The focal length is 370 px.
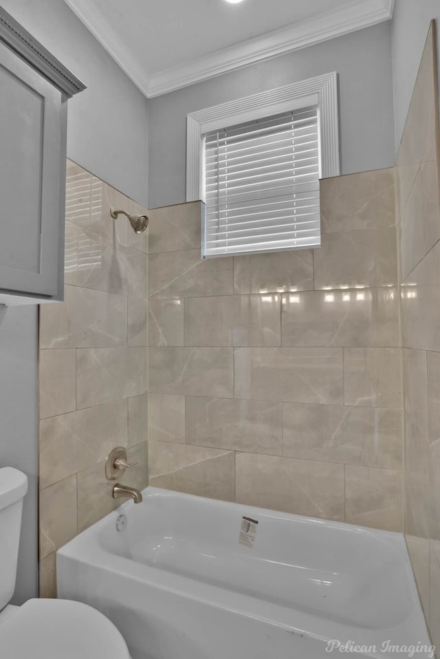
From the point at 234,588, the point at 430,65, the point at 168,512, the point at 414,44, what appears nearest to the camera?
the point at 430,65

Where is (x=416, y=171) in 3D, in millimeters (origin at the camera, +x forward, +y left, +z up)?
(1258, -665, 533)

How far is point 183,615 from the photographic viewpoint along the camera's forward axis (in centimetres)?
125

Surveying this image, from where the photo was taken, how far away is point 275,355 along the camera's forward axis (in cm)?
195

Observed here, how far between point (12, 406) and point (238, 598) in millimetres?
1046

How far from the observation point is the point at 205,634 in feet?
3.99

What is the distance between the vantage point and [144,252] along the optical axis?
7.30 ft

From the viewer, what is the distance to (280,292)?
6.38ft

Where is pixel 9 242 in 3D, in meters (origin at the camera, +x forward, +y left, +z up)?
(1.06, 0.60, 0.25)

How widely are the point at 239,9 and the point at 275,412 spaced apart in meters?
1.99

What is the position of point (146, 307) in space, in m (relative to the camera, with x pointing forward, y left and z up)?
(2.23, 0.44, 0.13)

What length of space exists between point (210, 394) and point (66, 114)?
1.45m

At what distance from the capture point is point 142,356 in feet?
7.18

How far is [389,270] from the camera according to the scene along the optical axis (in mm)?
1754

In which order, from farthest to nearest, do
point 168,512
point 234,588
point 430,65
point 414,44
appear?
point 168,512 → point 234,588 → point 414,44 → point 430,65

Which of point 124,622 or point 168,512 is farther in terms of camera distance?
point 168,512

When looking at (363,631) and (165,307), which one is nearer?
(363,631)

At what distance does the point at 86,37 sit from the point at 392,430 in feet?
7.78

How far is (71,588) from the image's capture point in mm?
1485

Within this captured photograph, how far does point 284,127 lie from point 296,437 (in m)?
1.65

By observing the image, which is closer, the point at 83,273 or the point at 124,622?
the point at 124,622

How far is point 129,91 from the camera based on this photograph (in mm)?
2125

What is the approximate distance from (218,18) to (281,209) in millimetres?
971
